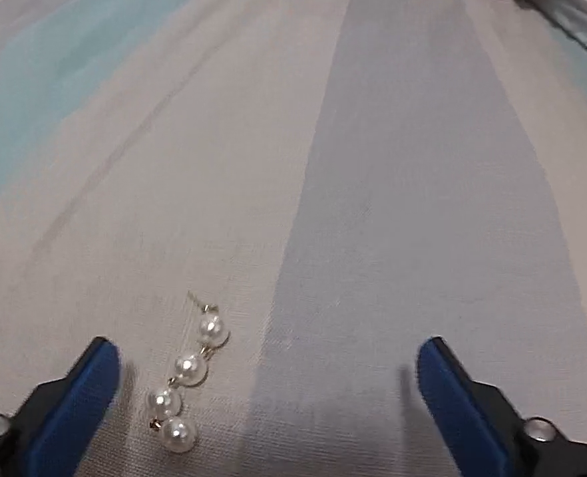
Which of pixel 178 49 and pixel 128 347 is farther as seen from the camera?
pixel 178 49

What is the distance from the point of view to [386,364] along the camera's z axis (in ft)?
0.46

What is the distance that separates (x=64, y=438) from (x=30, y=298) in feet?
0.28

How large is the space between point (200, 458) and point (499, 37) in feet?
1.55

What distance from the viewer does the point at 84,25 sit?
296mm

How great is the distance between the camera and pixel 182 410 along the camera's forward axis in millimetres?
121

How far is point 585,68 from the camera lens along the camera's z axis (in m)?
0.39

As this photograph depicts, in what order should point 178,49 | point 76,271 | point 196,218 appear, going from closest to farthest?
point 76,271 < point 196,218 < point 178,49

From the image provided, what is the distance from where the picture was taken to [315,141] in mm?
212

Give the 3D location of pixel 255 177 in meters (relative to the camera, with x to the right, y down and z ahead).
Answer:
(-0.018, -0.029, 0.190)

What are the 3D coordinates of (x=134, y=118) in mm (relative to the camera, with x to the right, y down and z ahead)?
(-89, -68, 212)

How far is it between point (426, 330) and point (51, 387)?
0.418 feet

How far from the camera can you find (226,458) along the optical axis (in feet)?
0.37

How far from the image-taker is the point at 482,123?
9.81 inches

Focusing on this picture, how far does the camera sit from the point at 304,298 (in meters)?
0.15

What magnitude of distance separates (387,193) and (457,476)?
129 millimetres

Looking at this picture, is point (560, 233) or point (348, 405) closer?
point (348, 405)

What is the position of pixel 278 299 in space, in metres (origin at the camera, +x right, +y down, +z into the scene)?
(-0.005, 0.022, 0.151)

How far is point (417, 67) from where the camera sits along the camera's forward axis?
28.9 centimetres

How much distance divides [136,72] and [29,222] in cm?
13.7

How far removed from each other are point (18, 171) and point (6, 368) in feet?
0.36

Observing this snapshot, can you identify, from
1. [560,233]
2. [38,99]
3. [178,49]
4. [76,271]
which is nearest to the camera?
[76,271]

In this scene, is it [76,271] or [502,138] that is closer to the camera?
[76,271]
